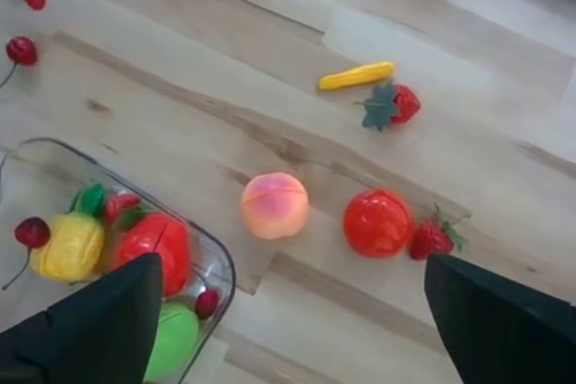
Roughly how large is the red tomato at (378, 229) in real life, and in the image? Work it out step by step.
True size ≈ 5.1 cm
Endpoints: (378, 189), (378, 257)
Size in the image = 257 - 189 = 68 px
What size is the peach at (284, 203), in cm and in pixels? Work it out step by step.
True size ≈ 5.2 cm
Endpoints: (241, 211), (308, 200)
Size in the image = sqrt((308 - 241)^2 + (211 - 200)^2) = 68 px
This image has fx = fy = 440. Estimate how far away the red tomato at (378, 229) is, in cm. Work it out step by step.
Distance = focal length * true size / size in the image = 440 * 5.1 / 68 = 33.0 cm
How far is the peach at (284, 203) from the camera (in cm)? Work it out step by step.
Distance = focal length * true size / size in the image = 440 * 5.2 / 68 = 33.6 cm
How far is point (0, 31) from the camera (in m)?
0.399
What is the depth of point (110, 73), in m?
0.391
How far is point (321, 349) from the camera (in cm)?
35.5
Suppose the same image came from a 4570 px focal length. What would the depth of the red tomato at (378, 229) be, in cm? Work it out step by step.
Distance = focal length * true size / size in the image = 4570 * 5.1 / 68 = 342.8 cm
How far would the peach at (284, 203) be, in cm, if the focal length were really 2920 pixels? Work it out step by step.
Distance = focal length * true size / size in the image = 2920 * 5.2 / 68 = 223.3 cm
